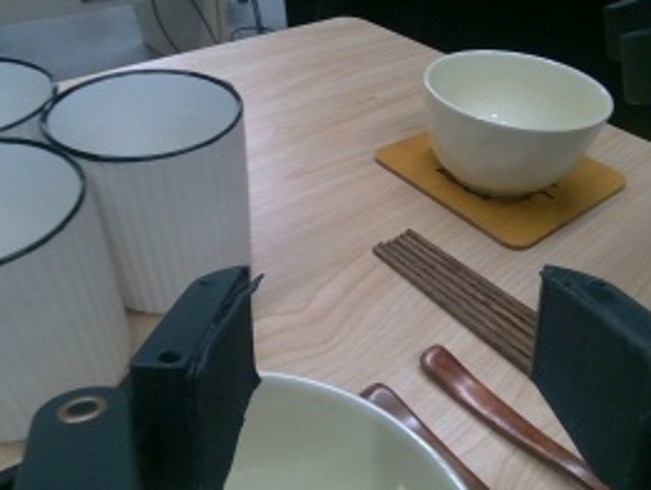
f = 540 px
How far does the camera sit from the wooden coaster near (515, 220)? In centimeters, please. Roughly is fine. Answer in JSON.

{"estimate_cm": 35}

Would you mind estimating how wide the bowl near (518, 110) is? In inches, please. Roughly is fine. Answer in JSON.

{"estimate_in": 4}

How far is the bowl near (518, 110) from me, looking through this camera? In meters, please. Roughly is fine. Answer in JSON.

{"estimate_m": 0.40}

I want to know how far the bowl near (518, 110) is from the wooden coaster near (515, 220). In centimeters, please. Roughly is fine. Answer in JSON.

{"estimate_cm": 10}

